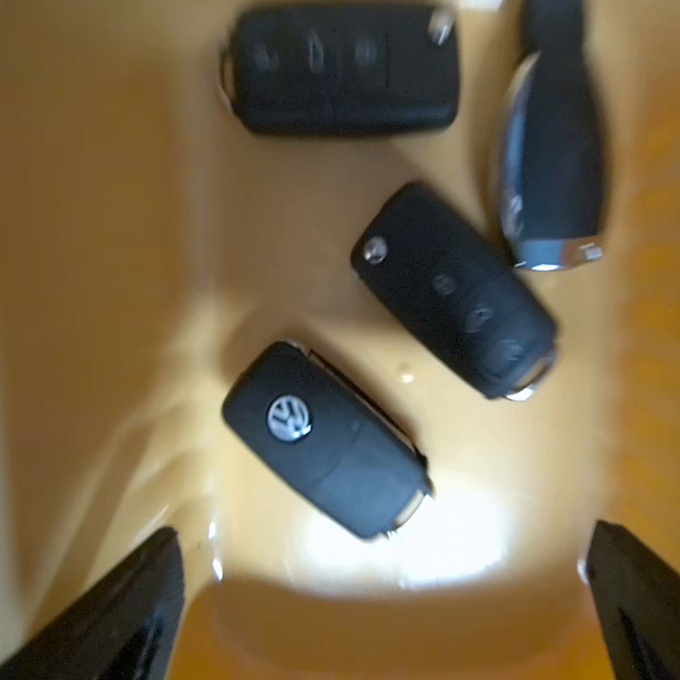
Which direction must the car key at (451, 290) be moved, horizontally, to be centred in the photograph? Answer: left
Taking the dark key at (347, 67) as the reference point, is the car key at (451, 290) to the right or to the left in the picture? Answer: right
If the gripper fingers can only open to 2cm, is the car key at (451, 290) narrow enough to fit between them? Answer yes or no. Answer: no
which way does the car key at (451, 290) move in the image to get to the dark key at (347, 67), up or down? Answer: up
